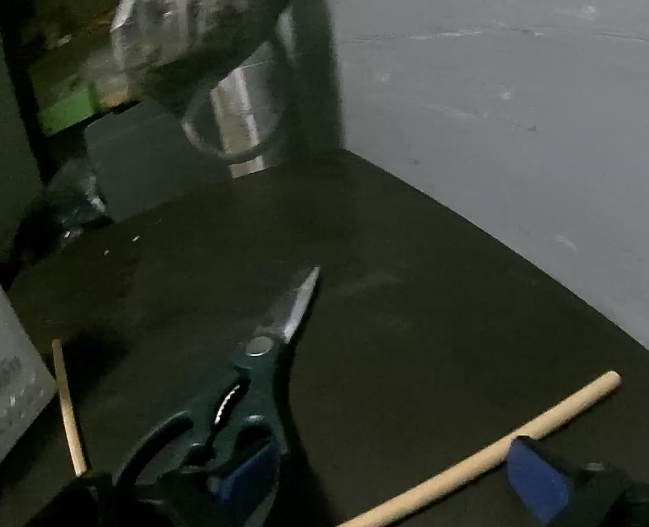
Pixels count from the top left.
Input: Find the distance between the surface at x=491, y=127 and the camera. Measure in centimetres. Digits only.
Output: 25.8
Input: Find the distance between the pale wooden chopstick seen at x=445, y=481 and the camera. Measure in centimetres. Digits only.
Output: 13.8
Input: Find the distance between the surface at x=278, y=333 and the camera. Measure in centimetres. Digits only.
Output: 24.2
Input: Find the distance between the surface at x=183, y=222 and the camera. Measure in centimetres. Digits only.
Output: 45.4
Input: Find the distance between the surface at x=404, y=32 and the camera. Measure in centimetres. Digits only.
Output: 32.3
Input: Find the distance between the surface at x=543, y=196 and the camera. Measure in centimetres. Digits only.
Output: 23.0
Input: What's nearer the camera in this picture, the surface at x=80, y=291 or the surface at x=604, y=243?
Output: surface at x=604, y=243
